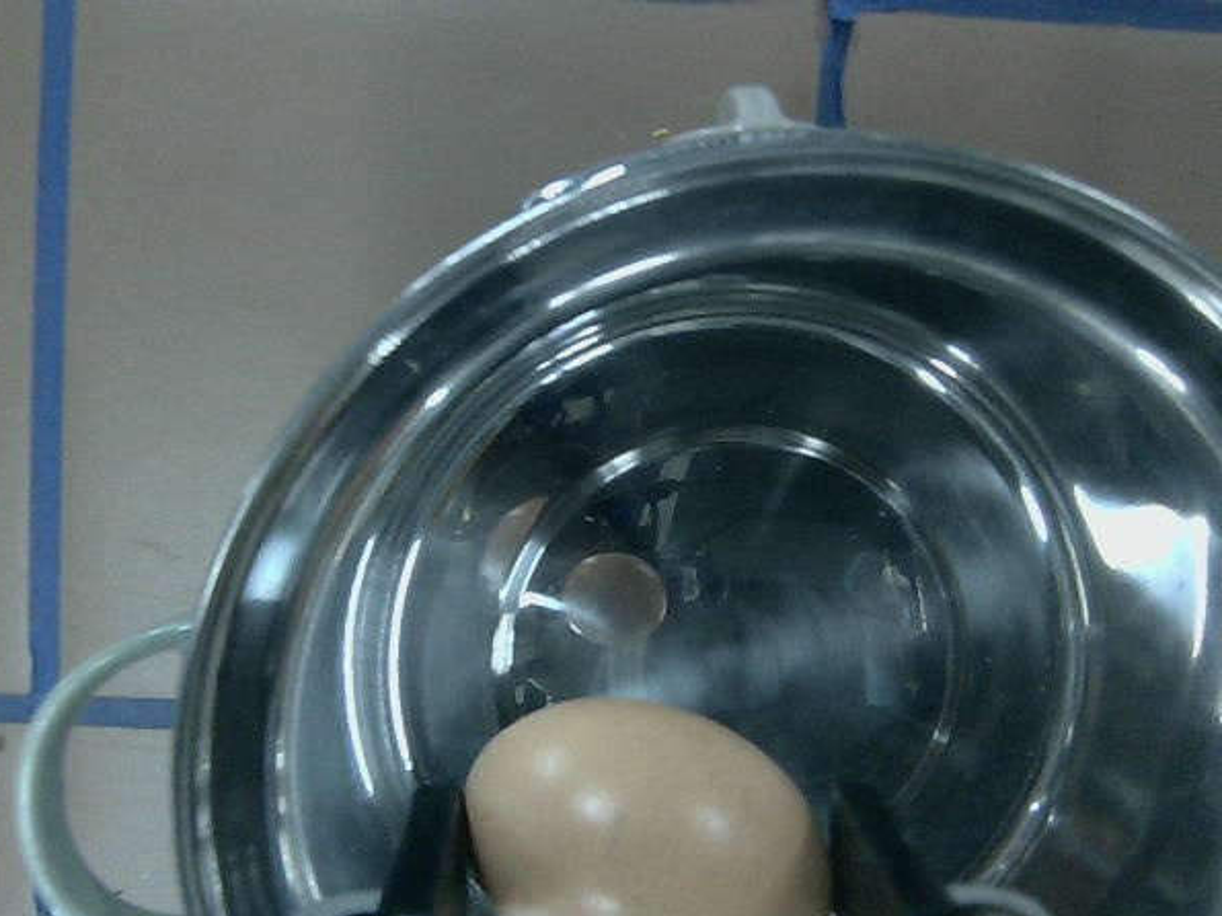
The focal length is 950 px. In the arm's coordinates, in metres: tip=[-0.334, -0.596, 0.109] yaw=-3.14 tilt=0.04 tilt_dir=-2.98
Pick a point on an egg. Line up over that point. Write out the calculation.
Egg: pixel (645, 830)
Spot straight below the gripper: (643, 837)
Error right in the picture ≈ -0.002 m
Error up in the picture ≈ 0.011 m
Picture right, in the arm's axes = (cos(yaw), sin(yaw)) = (cos(-3.14), sin(-3.14)) = (-1.000, -0.002)
Picture up, in the arm's axes = (-sin(yaw), cos(yaw)) = (0.002, -1.000)
Move = error right · picture right + error up · picture up = -0.002 · (-1.000, -0.002) + 0.011 · (0.002, -1.000) = (0.002, -0.011) m
New position = tip + move = (-0.334, -0.596) + (0.002, -0.011) = (-0.332, -0.607) m
Distance to move = √(0.002² + (-0.011)²) = 0.011 m
Lined up before the move (within 0.02 m)? 0.011 < 0.02, so yes
